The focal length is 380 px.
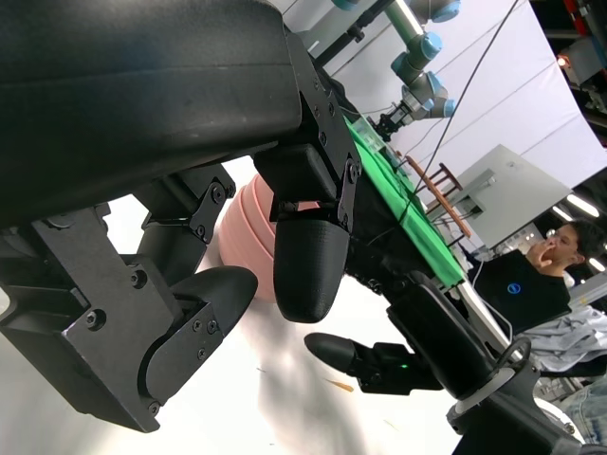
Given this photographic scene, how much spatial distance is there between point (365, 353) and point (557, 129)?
2.264 metres

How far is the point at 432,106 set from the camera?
1488 millimetres

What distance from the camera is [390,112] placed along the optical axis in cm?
150.7

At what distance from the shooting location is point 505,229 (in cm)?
147.1

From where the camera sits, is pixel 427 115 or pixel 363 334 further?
pixel 427 115

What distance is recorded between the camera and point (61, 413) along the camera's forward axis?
0.542ft

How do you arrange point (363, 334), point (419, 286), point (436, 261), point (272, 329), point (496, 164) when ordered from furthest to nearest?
point (496, 164) → point (436, 261) → point (363, 334) → point (272, 329) → point (419, 286)

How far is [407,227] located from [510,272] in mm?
789

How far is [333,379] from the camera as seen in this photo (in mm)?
367

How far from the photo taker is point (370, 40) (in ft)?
5.932

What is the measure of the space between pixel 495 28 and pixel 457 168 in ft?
2.358

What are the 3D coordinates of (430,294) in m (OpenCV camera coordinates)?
(0.088, 0.049, 0.273)

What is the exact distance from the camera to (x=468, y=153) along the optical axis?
2094 mm

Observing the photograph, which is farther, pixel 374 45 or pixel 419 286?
pixel 374 45

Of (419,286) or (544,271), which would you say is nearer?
(419,286)

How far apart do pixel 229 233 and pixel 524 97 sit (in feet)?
7.135

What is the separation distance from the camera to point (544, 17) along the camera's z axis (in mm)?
3213

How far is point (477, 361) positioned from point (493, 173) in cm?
159.0

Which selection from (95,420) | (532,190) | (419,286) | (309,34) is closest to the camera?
(95,420)

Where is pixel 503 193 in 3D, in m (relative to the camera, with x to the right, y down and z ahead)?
(0.809, -0.141, 1.556)

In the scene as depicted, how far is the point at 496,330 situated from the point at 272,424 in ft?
4.002

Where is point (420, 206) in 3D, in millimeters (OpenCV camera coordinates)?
(425, -81, 1428)

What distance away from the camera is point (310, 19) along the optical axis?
1.857 metres
